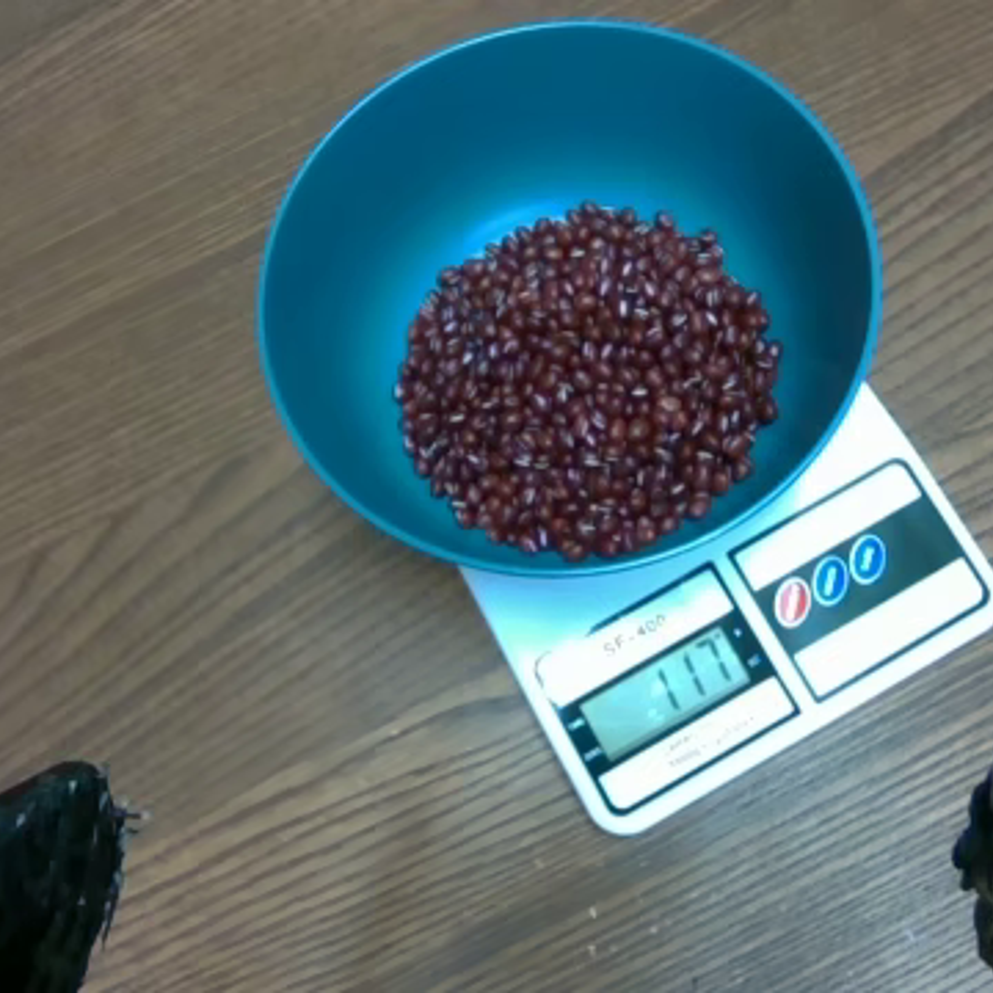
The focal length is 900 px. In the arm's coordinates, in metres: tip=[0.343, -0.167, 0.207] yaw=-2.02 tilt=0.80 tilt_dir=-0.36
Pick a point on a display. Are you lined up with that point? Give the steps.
Display: pixel (696, 677)
Going straight down, the gripper lands at: (604, 813)
Error right in the picture ≈ 0.030 m
Error up in the picture ≈ 0.042 m
Picture right, in the arm's axes = (cos(yaw), sin(yaw)) = (cos(-2.02), sin(-2.02)) = (-0.434, -0.901)
Picture up, in the arm's axes = (-sin(yaw), cos(yaw)) = (0.901, -0.434)
Move = error right * picture right + error up * picture up = 0.030 * (-0.434, -0.901) + 0.042 * (0.901, -0.434) = (0.025, -0.045) m
Goal = tip + move = (0.343, -0.167) + (0.025, -0.045) = (0.368, -0.212) m
Length of the move = sqrt(0.025^2 + (-0.045)^2) = 0.051 m
Lined up (within 0.02 m)? 0.051 >= 0.02, so no
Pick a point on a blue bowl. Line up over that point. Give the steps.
Blue bowl: pixel (566, 111)
Going straight down, the gripper lands at: (604, 813)
Error right in the picture ≈ -0.008 m
Error up in the picture ≈ 0.213 m
Picture right, in the arm's axes = (cos(yaw), sin(yaw)) = (cos(-2.02), sin(-2.02)) = (-0.434, -0.901)
Picture up, in the arm's axes = (-sin(yaw), cos(yaw)) = (0.901, -0.434)
Move = error right * picture right + error up * picture up = -0.008 * (-0.434, -0.901) + 0.213 * (0.901, -0.434) = (0.195, -0.085) m
Goal = tip + move = (0.343, -0.167) + (0.195, -0.085) = (0.538, -0.252) m
Length of the move = sqrt(0.195^2 + (-0.085)^2) = 0.213 m
Lined up to begin with (within 0.02 m)? 0.213 >= 0.02, so no
